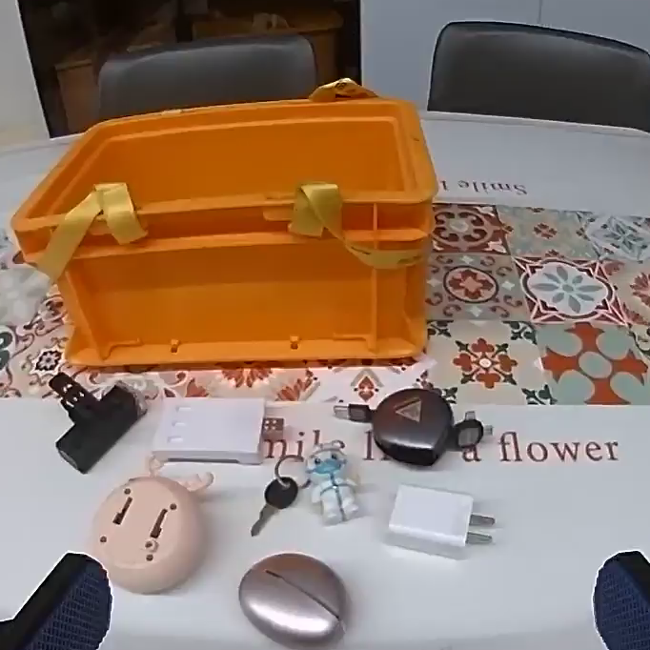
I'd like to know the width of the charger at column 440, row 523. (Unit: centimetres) 3.8
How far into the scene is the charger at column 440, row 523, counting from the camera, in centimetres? 33.1
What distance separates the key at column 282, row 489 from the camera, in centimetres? 37.0
